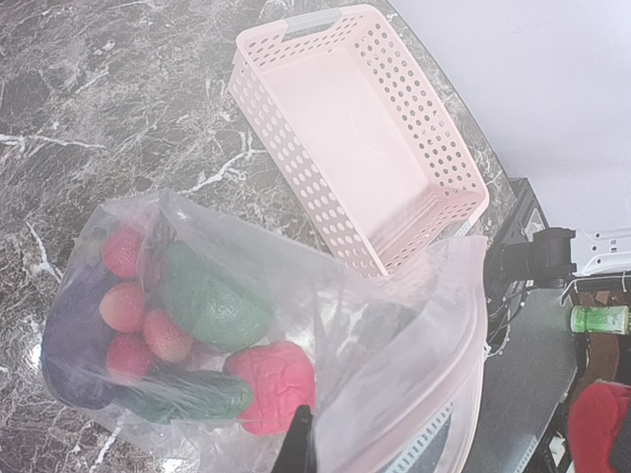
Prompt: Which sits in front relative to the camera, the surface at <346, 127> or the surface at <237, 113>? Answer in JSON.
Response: {"estimate": "surface at <237, 113>"}

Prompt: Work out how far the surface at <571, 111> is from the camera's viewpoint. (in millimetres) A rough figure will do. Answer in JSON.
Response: {"estimate_mm": 442}

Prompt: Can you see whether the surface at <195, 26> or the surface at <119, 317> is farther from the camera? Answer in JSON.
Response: {"estimate": "surface at <195, 26>"}

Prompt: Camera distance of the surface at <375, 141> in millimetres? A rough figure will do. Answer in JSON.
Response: {"estimate_mm": 419}

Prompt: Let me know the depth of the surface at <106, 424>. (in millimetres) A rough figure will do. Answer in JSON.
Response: {"estimate_mm": 250}

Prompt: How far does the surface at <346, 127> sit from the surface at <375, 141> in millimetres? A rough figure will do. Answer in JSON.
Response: {"estimate_mm": 44}

